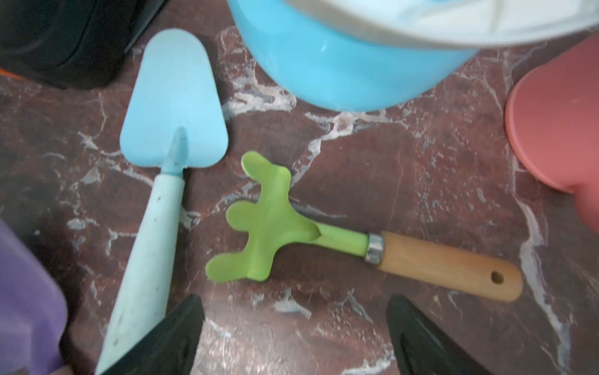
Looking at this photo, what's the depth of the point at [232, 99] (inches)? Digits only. 6.4
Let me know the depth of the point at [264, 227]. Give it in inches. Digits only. 5.4
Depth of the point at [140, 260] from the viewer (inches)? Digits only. 4.7
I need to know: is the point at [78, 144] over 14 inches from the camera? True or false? false
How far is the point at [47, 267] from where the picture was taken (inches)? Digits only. 5.6
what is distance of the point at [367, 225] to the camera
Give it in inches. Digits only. 5.9
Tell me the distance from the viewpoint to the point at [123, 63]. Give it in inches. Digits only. 6.5
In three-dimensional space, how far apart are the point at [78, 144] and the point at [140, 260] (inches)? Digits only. 4.2
